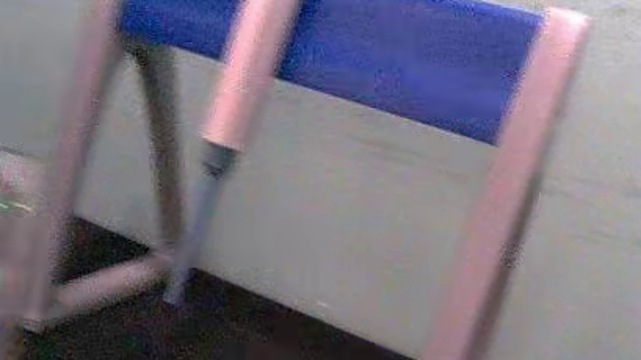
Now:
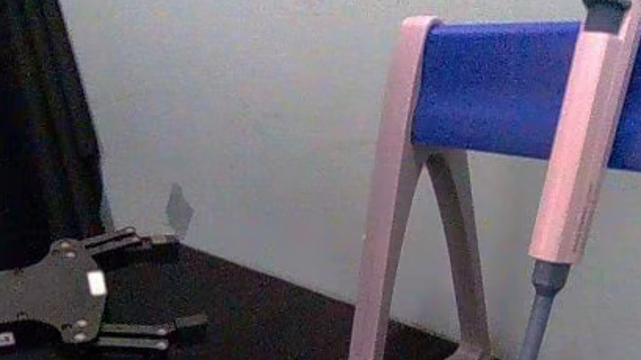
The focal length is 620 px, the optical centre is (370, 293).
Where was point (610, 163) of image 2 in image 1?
[280, 74]
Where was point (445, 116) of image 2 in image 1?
[152, 10]
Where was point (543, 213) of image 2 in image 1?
[219, 103]
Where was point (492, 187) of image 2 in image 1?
[204, 104]
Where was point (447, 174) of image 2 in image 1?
[151, 72]
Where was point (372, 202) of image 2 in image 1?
[72, 80]
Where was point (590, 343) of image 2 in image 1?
[274, 257]
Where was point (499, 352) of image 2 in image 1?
[196, 262]
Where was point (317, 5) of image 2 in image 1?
out of view
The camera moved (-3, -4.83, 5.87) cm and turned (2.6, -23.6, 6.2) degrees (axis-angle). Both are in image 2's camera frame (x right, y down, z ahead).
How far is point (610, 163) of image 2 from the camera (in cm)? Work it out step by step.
Same point in image 1: (280, 74)
Lens distortion: small
With the camera's turn undone = (280, 74) rotated by (-2.6, 23.6, -6.2) degrees = (517, 99)
Disparity in x = 517 - 610 = -93 px
Pixels from centre = 517 - 370 = 147 px
Depth = (focal length × move right - pixels from centre × move ahead) / disparity = (620 × (-3) - 147 × 5.87) / (-93) = (-1860 - 862.89) / (-93) = -2722.89 / (-93) = 29.3 cm
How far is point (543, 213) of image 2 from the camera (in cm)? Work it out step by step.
Same point in image 1: (219, 103)
Lens distortion: small
With the camera's turn undone = (219, 103) rotated by (-2.6, 23.6, -6.2) degrees = (461, 140)
Disparity in x = 461 - 543 = -82 px
Pixels from centre = 461 - 370 = 91 px
Depth = (focal length × move right - pixels from centre × move ahead) / disparity = (620 × (-3) - 91 × 5.87) / (-82) = (-1860 - 534.17) / (-82) = -2394.17 / (-82) = 29.2 cm
